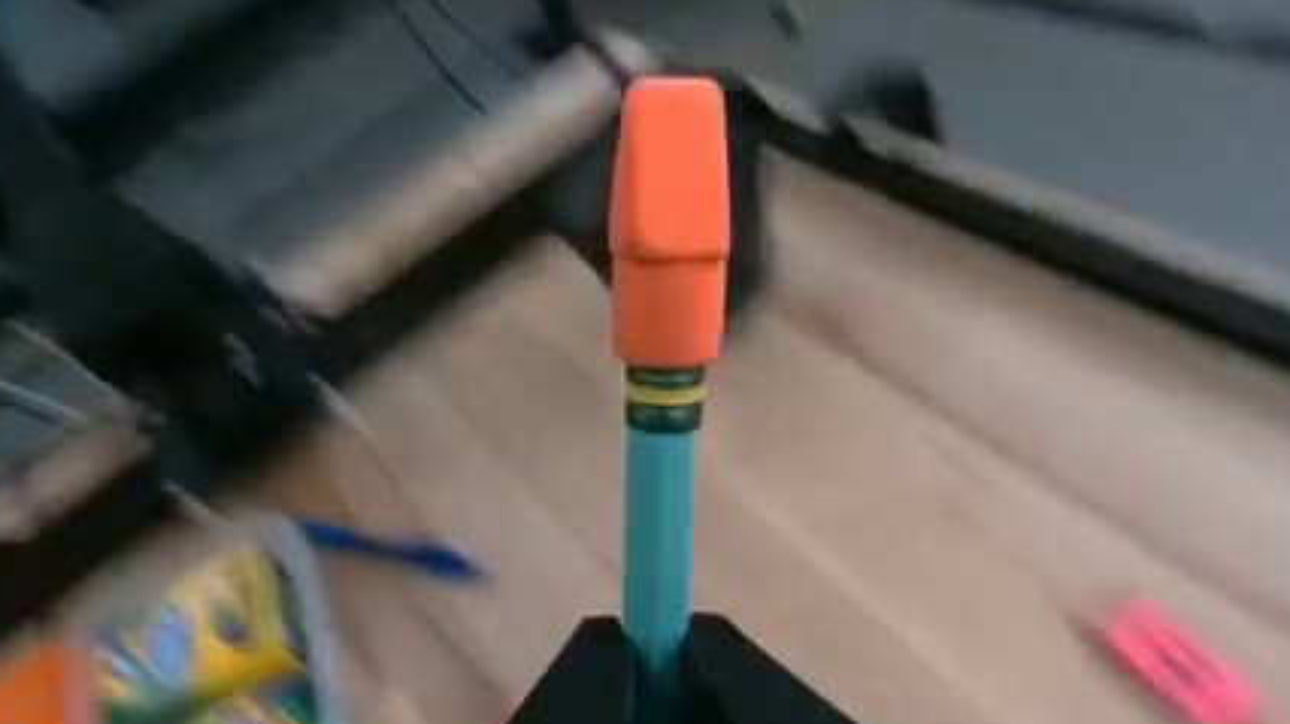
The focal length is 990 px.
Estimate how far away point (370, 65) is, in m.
3.250
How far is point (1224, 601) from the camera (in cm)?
34.8
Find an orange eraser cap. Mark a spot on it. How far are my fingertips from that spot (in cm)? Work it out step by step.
Where the fingertips would meet: at (663, 658), depth: about 10.9 cm
Orange eraser cap: at (673, 152), depth: about 8.8 cm
Forward = object depth - fingertip depth = 8.8 - 10.9 = -2.1 cm
Right of the fingertips: about -0.1 cm
Down from the fingertips: about -4.9 cm
Total distance = sqrt(forward^2 + right^2 + down^2) = sqrt((-2.1)^2 + (-0.1)^2 + (-4.9)^2) = 5.3 cm
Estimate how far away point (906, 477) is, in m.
0.432
